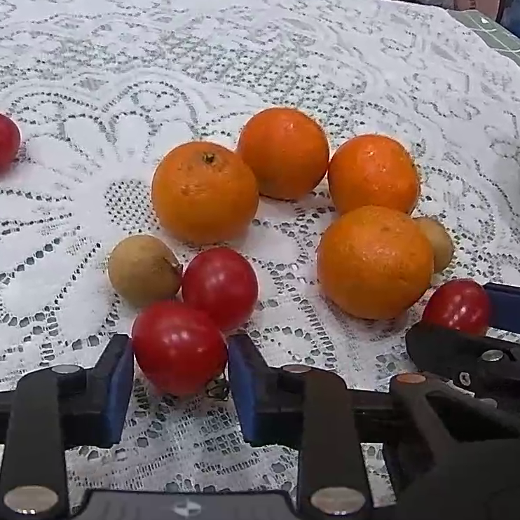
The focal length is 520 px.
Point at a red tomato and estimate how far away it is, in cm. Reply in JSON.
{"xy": [177, 342], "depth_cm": 15.9}
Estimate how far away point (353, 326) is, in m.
0.20
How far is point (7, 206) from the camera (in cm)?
23.1
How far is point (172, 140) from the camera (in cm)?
28.1
